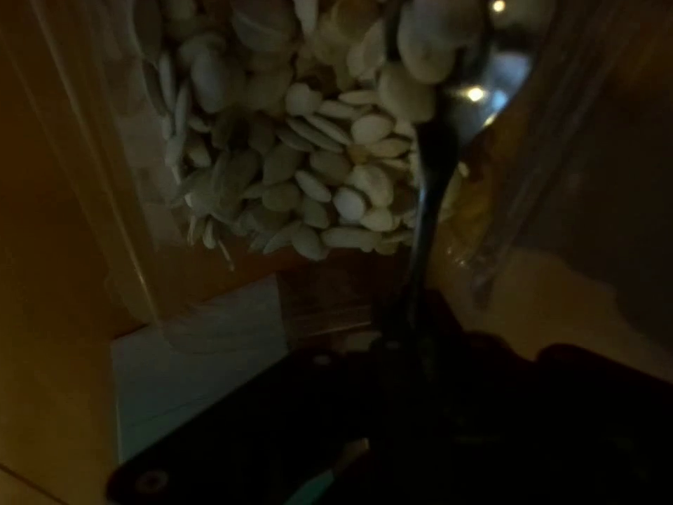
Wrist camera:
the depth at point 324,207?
7.7 in.
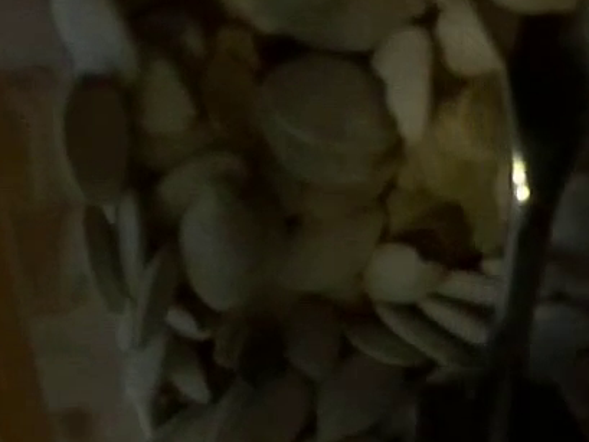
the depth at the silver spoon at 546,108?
5.0 in.
